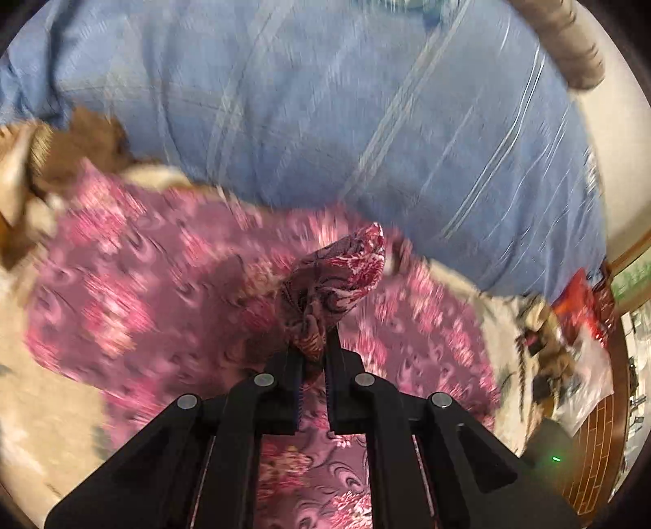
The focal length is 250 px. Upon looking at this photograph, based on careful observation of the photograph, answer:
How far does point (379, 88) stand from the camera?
0.659ft

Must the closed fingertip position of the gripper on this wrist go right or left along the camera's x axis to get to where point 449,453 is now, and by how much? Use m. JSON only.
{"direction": "right", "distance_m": 0.034}

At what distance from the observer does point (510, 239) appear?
0.337 metres

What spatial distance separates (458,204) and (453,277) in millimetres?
148

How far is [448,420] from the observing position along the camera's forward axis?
0.053 meters

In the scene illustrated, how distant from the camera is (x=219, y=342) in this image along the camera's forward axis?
18.1cm

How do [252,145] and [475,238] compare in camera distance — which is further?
[475,238]

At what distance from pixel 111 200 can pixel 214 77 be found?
14.7 cm

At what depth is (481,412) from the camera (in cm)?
25.7

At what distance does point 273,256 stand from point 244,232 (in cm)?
3.6

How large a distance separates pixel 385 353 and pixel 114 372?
0.829 ft

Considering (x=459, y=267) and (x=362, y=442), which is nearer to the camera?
(x=362, y=442)

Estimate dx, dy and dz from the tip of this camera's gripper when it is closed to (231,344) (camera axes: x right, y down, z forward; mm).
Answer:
(-65, 26, 54)

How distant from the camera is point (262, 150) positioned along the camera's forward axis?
23.3 cm

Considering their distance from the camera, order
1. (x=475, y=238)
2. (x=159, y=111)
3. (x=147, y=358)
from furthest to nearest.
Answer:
(x=475, y=238) > (x=159, y=111) > (x=147, y=358)

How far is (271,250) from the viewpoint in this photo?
0.783 feet

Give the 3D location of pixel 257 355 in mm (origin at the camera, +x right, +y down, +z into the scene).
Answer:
(-45, 71, 190)

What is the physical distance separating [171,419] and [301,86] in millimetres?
258

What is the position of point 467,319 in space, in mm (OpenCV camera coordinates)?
(243, 83, 338)

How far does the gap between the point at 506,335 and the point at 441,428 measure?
0.543 m

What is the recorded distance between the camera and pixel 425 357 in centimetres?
27.4

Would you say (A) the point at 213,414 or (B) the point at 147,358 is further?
(B) the point at 147,358

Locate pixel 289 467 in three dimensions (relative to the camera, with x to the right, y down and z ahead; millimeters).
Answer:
(-19, 156, 149)

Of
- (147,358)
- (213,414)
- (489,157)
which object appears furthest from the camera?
(489,157)

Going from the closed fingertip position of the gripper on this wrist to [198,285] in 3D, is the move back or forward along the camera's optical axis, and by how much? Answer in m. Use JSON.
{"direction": "forward", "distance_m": 0.063}

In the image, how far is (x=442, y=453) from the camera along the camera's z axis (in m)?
0.045

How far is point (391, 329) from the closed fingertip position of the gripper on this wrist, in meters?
0.171
